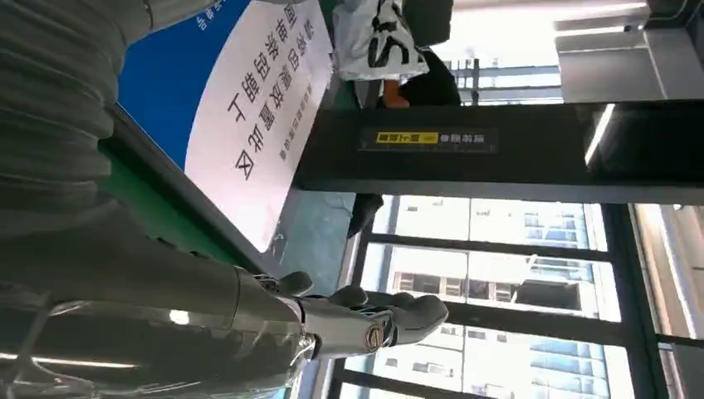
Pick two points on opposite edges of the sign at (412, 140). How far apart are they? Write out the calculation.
Real size ~ 17.8 cm
Edge pixels: (361, 140), (497, 140)
Size in pixels = 497 - 361 = 136 px
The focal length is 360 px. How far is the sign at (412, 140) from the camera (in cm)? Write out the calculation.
Distance from the camera = focal length * real size / size in pixels = 360 * 17.8 / 136 = 47.1 cm
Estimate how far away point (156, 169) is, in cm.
26.4
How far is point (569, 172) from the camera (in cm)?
40.7
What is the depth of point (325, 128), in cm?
53.0
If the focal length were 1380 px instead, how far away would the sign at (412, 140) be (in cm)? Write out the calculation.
Distance from the camera = focal length * real size / size in pixels = 1380 * 17.8 / 136 = 180.6 cm
